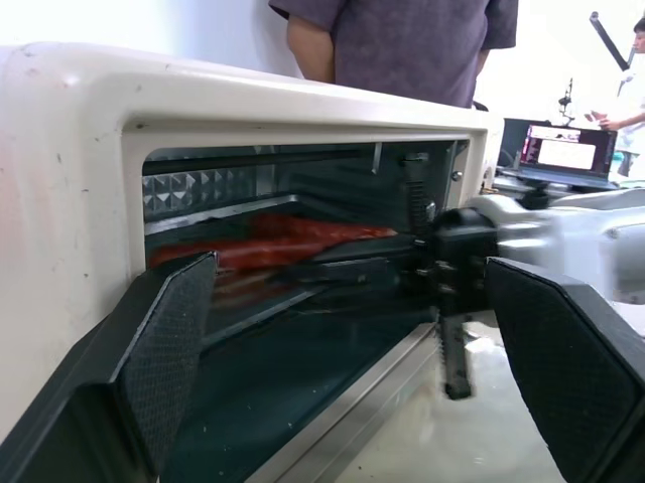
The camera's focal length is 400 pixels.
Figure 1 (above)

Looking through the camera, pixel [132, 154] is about 3.8 in away.
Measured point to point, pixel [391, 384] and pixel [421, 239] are 5.1 in apart.
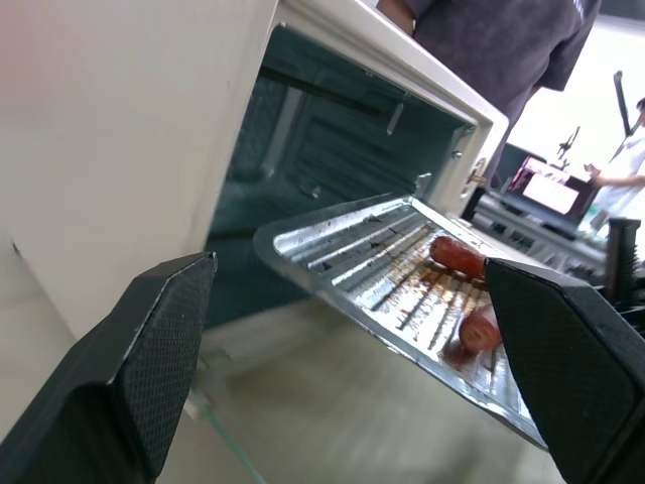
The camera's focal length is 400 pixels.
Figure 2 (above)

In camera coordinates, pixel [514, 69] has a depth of 35.0 in.
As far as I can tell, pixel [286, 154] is 17.8 in from the camera.
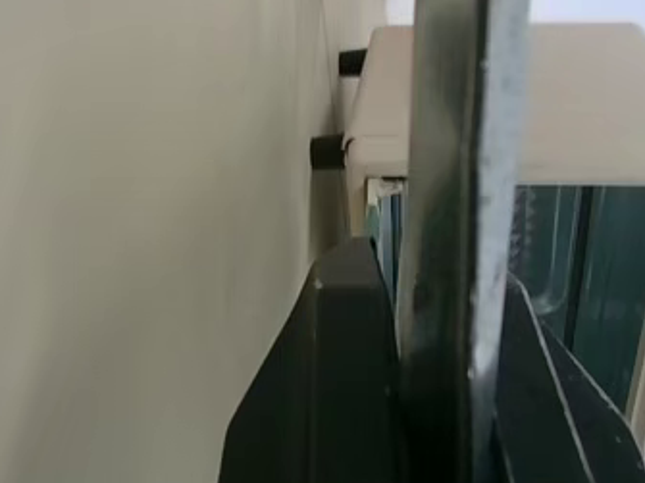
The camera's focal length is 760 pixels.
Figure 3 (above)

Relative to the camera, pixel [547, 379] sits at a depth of 2.6 in.
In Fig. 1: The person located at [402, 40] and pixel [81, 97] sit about 34.3 in from each other.
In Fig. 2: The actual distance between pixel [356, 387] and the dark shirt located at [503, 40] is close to 35.6 in.
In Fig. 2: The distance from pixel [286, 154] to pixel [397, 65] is 10.6 in.
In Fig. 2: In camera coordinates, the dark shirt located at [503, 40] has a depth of 34.4 in.
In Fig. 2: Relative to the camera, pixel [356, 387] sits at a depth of 10.6 in.
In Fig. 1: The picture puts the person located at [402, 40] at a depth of 32.5 in.
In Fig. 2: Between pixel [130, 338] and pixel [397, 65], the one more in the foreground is pixel [130, 338].
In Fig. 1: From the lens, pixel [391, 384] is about 10.9 in away.
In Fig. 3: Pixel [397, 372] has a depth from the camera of 2.6 in.
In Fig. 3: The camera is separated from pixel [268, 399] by 2.6 in.
